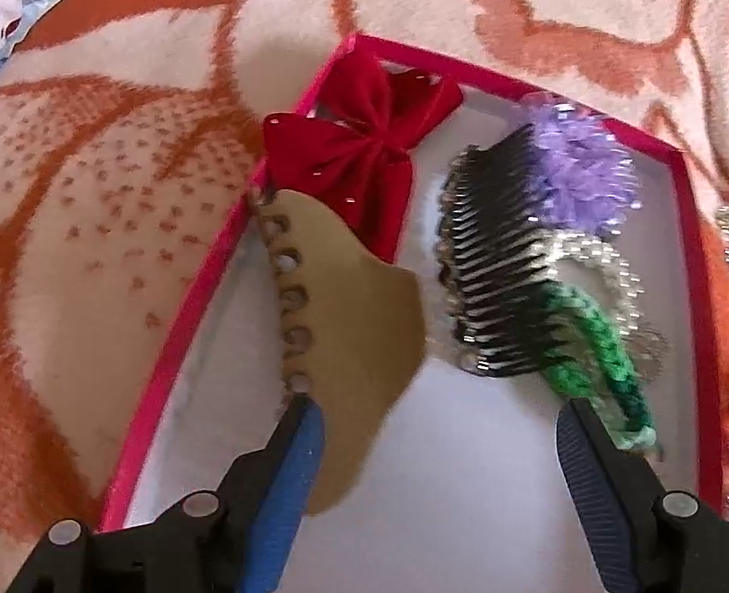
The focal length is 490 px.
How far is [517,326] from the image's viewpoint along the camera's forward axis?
184 millimetres

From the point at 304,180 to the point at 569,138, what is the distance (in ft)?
0.438

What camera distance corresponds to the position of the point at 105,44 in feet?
0.846

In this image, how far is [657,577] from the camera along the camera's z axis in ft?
0.186

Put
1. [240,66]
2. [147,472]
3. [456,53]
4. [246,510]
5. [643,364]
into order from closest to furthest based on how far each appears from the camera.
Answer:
[246,510], [147,472], [643,364], [240,66], [456,53]

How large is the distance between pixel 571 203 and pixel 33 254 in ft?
0.836

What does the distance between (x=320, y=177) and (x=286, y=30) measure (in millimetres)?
146

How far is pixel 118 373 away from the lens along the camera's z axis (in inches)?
6.79

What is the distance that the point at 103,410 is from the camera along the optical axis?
0.164 meters

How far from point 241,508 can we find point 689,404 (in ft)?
0.639

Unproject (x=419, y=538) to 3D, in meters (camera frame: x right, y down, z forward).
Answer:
(0.017, 0.085, 0.157)

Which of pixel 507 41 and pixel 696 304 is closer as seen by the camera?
pixel 696 304

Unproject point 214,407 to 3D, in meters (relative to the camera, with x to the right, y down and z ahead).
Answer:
(-0.055, 0.040, 0.171)

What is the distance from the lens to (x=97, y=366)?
0.172 m

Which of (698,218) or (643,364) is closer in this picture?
(643,364)

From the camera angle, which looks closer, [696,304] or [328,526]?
[328,526]

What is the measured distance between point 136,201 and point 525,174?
7.16 inches

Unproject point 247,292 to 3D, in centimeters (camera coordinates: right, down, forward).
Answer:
(-4.7, -0.1, 19.2)

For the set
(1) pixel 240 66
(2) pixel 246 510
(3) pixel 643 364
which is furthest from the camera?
(1) pixel 240 66

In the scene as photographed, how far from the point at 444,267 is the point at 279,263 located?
0.072m

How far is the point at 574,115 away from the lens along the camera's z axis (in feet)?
0.763

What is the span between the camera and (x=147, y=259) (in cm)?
19.7

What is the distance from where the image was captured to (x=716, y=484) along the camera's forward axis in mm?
150
